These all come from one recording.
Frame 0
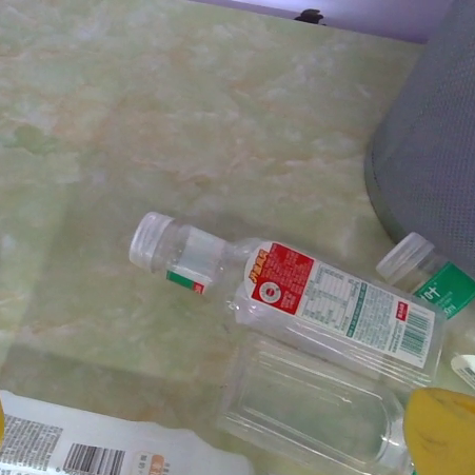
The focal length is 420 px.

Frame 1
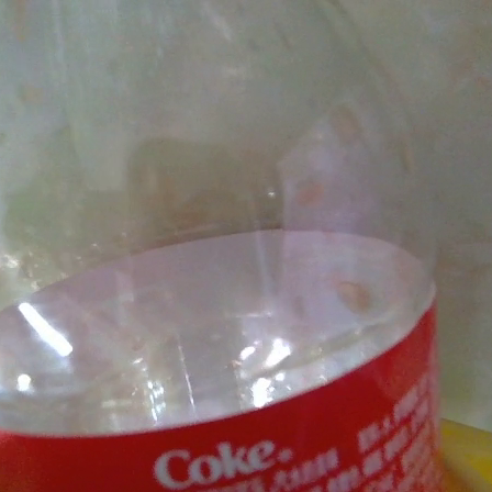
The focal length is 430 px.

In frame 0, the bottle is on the right.
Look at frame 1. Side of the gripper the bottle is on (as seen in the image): left
